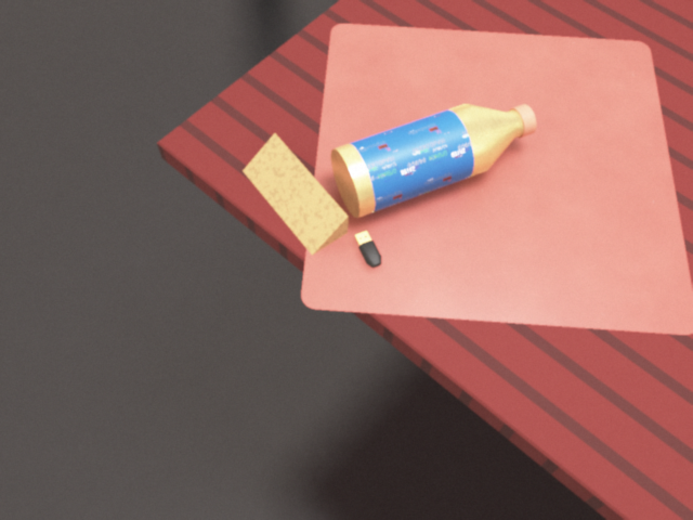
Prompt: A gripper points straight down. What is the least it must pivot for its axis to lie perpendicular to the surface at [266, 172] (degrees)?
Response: 35

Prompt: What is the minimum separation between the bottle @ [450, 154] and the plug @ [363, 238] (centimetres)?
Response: 1.4

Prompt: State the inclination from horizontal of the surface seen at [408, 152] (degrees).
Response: 19

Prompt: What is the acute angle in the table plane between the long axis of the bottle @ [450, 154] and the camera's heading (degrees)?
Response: 65

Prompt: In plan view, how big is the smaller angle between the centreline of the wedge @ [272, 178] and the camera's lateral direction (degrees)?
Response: 53

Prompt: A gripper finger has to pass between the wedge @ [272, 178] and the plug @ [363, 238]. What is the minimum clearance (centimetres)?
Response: 0.9

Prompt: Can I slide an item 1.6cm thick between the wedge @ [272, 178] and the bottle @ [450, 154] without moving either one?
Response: no

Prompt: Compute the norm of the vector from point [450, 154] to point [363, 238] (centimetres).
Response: 11.1

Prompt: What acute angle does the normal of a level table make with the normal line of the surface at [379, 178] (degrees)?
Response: 42

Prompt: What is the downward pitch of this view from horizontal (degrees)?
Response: 61

